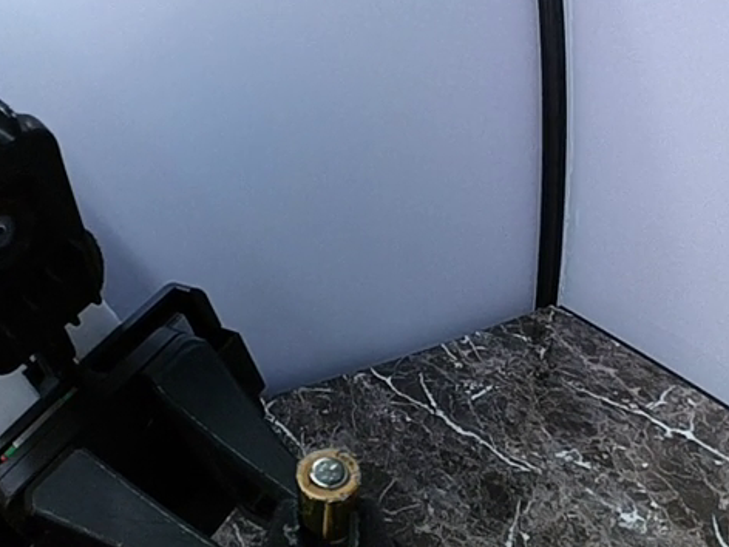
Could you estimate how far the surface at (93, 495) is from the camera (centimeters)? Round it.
around 10 centimeters

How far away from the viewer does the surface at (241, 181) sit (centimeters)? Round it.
around 63 centimeters

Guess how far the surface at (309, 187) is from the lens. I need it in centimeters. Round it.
around 67 centimeters

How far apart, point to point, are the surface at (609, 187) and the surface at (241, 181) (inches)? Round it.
around 21 inches

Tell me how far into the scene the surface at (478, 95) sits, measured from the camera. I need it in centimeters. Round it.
around 74 centimeters

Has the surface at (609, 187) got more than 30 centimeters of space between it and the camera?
yes

